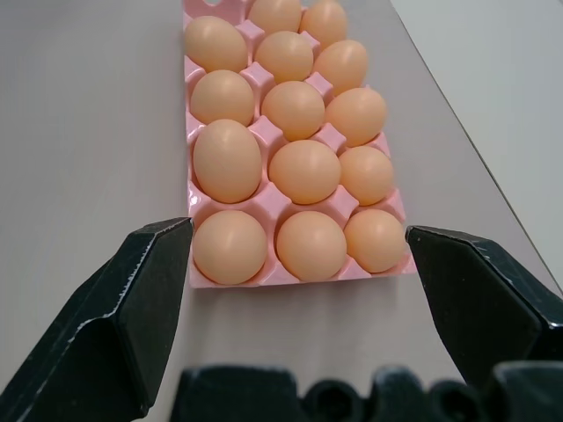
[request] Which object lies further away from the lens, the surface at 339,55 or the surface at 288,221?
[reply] surface at 339,55
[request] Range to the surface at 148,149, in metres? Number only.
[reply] 0.225
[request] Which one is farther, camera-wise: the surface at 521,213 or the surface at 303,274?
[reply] surface at 521,213
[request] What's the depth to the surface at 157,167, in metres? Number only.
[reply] 0.221
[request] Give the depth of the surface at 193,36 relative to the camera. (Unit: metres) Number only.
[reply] 0.222
